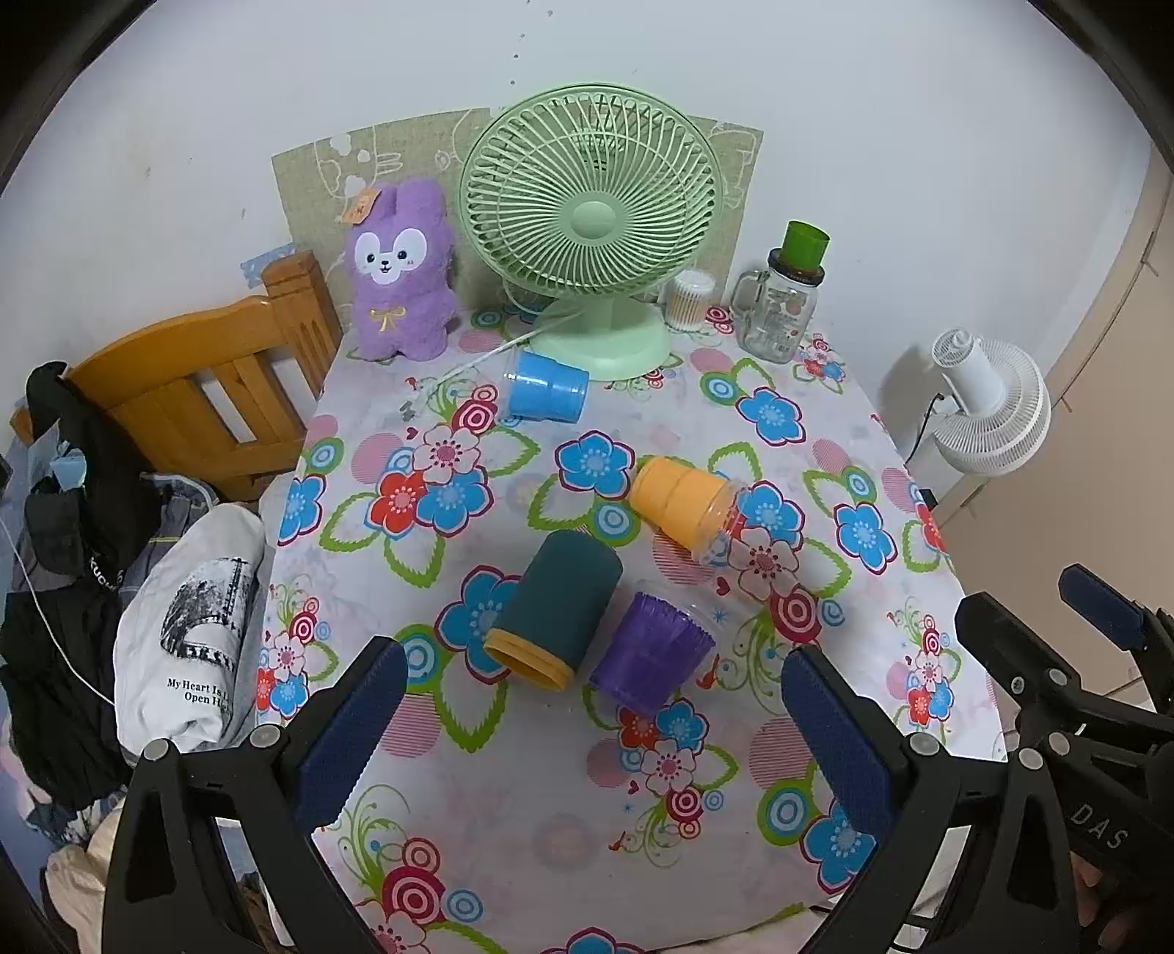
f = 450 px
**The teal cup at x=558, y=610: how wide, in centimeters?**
About 6.5 cm

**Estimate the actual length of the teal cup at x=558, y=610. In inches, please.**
About 4.6 in

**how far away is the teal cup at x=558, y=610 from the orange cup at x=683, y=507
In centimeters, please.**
About 12.6 cm

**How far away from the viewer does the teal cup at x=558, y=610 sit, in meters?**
About 0.303 m

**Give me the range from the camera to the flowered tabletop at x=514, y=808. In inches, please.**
About 10.7 in

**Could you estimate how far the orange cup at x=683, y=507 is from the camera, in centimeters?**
About 34.8 cm

